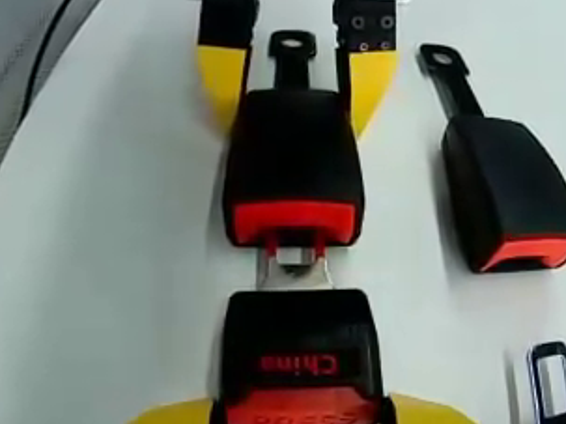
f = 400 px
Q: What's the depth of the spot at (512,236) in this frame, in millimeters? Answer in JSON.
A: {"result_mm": 131}
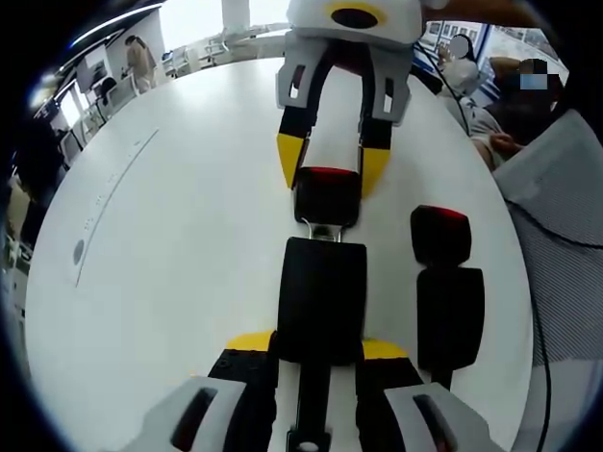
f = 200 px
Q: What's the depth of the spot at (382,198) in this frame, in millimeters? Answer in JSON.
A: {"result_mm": 174}
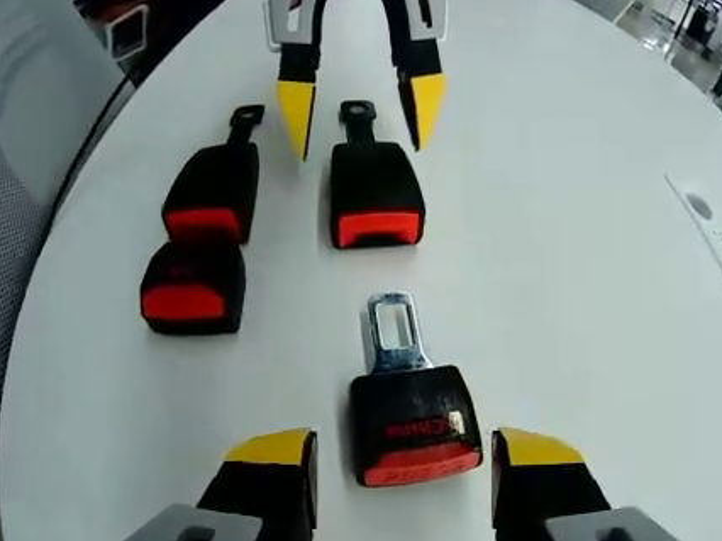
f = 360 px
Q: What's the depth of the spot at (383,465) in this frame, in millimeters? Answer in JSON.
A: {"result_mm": 117}
